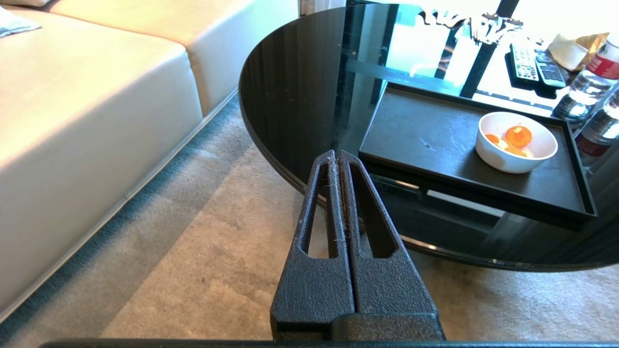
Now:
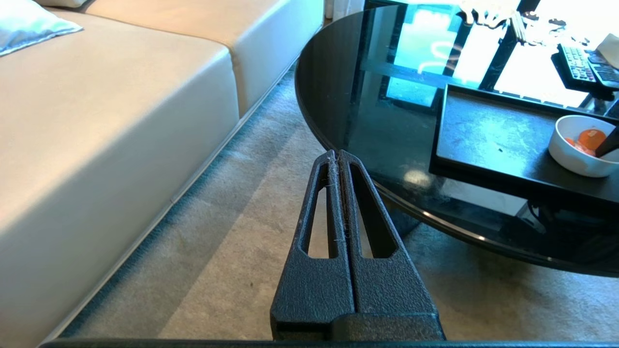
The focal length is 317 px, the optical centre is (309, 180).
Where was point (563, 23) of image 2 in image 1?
[520, 23]
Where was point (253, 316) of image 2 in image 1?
[201, 311]
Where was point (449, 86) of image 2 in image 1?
[389, 83]
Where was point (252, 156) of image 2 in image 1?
[218, 154]
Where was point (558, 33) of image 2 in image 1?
[515, 33]
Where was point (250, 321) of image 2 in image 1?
[198, 316]
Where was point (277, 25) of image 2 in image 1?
[243, 25]
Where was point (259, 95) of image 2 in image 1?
[225, 94]
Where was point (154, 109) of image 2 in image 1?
[96, 105]
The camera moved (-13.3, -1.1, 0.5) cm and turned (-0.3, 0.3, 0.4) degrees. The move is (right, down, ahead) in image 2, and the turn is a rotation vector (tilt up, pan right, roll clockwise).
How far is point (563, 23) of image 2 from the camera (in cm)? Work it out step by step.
Same point in image 1: (520, 23)
Lens distortion: small
Corrected for the turn = (520, 23) rotated by (0.3, -0.3, -0.4) degrees = (517, 20)
Disparity in x = 517 - 563 = -46 px
Pixels from centre = 517 - 309 = 208 px
Depth = (focal length * move right - pixels from centre * move ahead) / disparity = (317 * (-13.3) - 208 * 0.5) / (-46) = (-4216.1 - 104) / (-46) = -4320.1 / (-46) = 93.9 cm
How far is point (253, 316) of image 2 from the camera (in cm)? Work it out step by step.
Same point in image 1: (201, 311)
Lens distortion: small
Corrected for the turn = (201, 311) rotated by (0.3, -0.3, -0.4) degrees = (200, 310)
Disparity in x = 200 - 253 = -53 px
Pixels from centre = 200 - 309 = -109 px
Depth = (focal length * move right - pixels from centre * move ahead) / disparity = (317 * (-13.3) - (-109) * 0.5) / (-53) = (-4216.1 - (-54.5)) / (-53) = -4161.6 / (-53) = 78.5 cm
